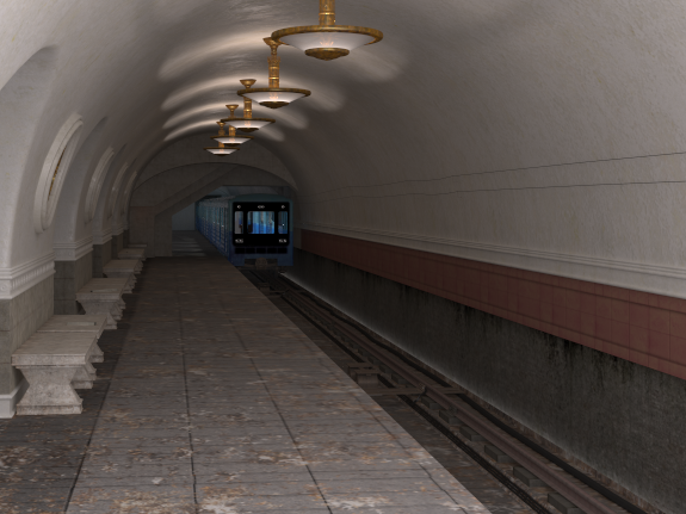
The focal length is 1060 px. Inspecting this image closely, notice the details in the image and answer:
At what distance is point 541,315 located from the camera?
1245 centimetres

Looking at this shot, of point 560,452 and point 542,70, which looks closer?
point 542,70

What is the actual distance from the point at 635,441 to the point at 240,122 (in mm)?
10378

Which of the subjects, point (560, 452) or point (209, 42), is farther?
point (209, 42)

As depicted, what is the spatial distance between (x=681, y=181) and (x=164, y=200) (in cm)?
2723

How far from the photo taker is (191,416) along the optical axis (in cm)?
877

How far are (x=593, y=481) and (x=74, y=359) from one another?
17.0 feet

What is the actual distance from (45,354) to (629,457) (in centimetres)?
557

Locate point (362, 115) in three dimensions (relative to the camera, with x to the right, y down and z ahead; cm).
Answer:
(33, -247, 1832)

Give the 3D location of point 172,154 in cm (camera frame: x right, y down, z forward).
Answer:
(-536, -322, 3291)

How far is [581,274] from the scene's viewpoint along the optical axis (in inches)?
440

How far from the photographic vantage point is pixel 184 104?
68.2ft

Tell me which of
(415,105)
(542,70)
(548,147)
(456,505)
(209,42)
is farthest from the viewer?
(415,105)

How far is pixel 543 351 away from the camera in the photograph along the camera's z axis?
12682mm

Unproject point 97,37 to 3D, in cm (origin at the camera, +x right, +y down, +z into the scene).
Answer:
(-197, -176, 834)

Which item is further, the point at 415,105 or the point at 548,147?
the point at 415,105

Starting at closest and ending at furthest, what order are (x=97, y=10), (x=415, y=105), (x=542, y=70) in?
(x=97, y=10) → (x=542, y=70) → (x=415, y=105)

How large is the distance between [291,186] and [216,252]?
5907mm

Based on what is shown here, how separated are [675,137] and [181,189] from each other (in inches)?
1044

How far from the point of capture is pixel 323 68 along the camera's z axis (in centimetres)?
1627

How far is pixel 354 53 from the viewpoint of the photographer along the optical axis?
46.8 ft

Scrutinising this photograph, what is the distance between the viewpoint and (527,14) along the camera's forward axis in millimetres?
9399

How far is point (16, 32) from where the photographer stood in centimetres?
585
